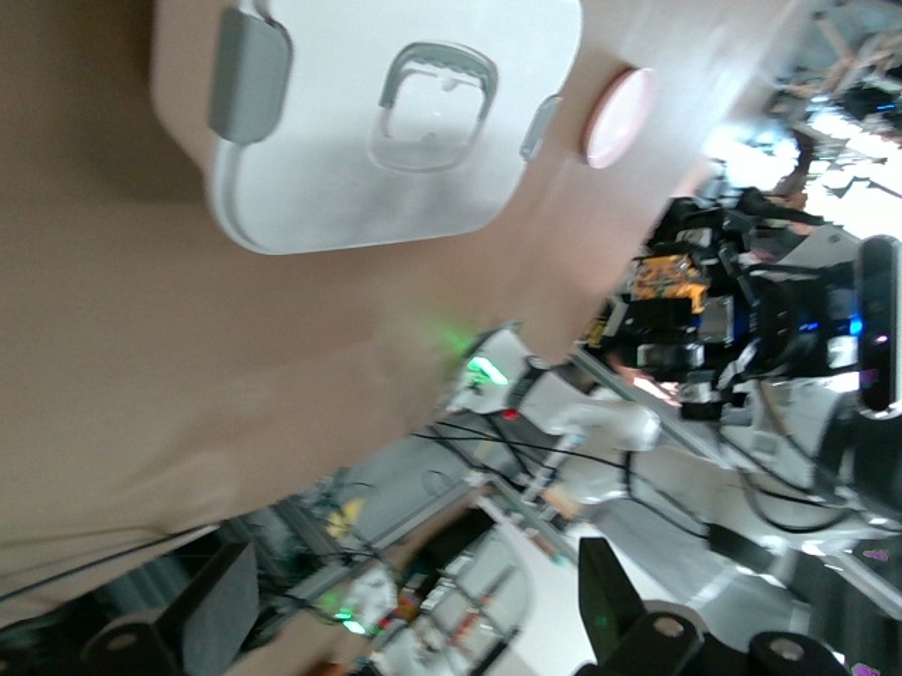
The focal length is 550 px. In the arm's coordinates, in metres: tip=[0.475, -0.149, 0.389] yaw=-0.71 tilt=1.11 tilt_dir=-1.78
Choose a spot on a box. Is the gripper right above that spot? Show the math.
Box: pixel (381, 127)
Going straight down, the gripper lands: left of the image
Offset right in the image ≈ 0.172 m
Offset up in the image ≈ -0.055 m
Image right, in the arm's axes = (cos(yaw), sin(yaw)) = (cos(-0.71), sin(-0.71)) = (0.758, -0.652)
Image up, in the arm's axes = (-sin(yaw), cos(yaw)) = (0.652, 0.758)
Move = offset right × image right + offset up × image up = 0.172 × (0.758, -0.652) + (-0.055) × (0.652, 0.758) = (0.095, -0.154) m
New position = tip + move = (0.475, -0.149) + (0.095, -0.154) = (0.570, -0.303) m
Length of the move = √(0.095² + (-0.154)²) = 0.181 m
Lined up (within 0.02 m)? 0.181 ≥ 0.02, so no
